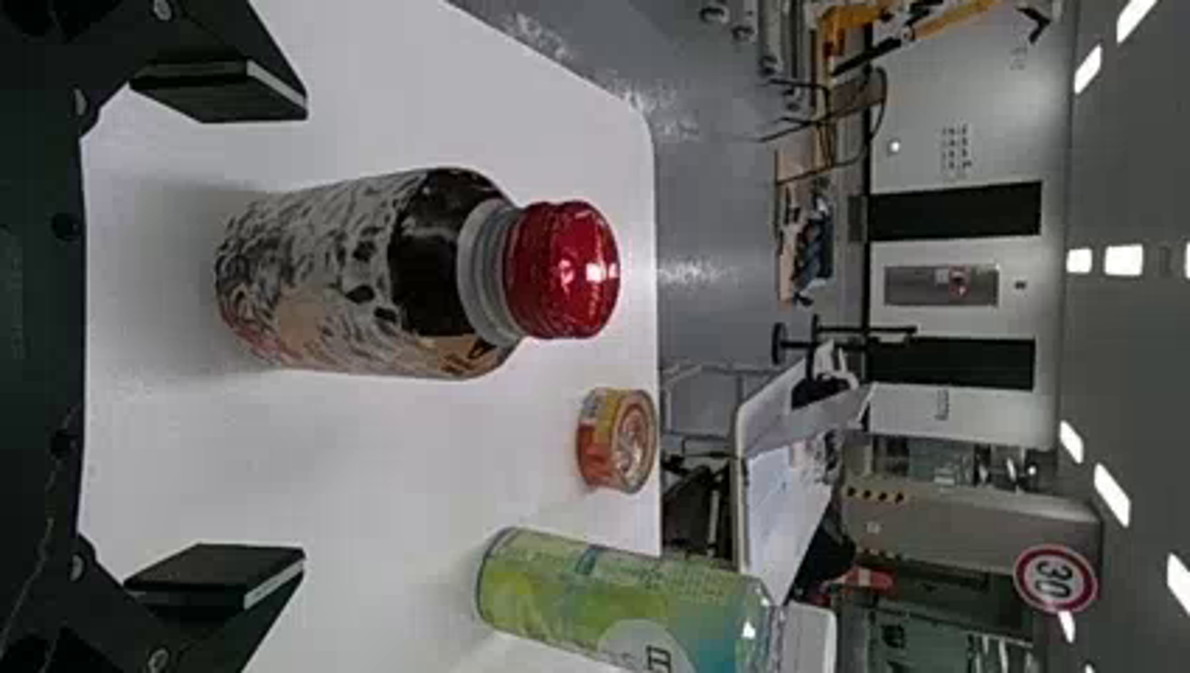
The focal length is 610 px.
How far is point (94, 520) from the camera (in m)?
0.178
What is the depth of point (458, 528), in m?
0.318
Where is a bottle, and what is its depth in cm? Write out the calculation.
Pixel: (391, 273)
Endpoints: (418, 172), (418, 374)
Size in the image = 374 − 172 = 202 px
Physical size ≈ 5.7 cm
Distance = focal length × physical size / size in the image = 610 × 5.7 / 202 = 17.2 cm
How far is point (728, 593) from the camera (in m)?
0.276
